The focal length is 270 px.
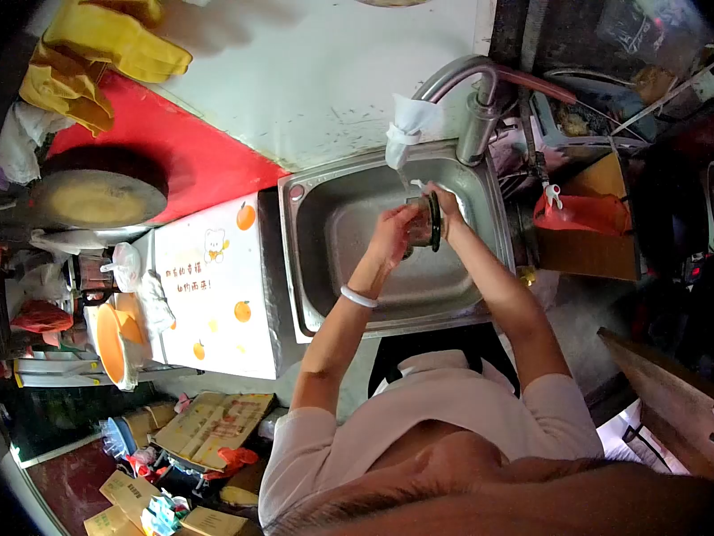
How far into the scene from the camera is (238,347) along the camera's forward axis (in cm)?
67.4

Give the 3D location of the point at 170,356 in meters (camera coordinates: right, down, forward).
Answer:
(-0.647, 0.303, 0.749)

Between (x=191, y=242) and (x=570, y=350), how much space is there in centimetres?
171.5

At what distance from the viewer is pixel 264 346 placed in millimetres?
652

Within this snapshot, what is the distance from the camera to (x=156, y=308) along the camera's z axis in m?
0.75

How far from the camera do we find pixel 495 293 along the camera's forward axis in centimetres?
37.3

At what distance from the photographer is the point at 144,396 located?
155.5cm

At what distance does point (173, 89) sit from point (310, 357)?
36.56 inches

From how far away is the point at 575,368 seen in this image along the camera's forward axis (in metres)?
1.04

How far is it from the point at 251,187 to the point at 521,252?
118.0 centimetres

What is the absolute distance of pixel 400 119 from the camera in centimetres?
22.7

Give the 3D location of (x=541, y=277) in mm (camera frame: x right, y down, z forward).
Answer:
(890, 48, 1105)

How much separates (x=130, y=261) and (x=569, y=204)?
56.76 inches

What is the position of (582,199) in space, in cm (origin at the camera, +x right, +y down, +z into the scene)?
(70.6, -21.5, 62.4)

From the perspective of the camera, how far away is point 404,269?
73.6 cm

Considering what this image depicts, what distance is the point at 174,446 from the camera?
1.03 m

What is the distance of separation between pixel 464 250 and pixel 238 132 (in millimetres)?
662

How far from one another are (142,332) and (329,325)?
865mm
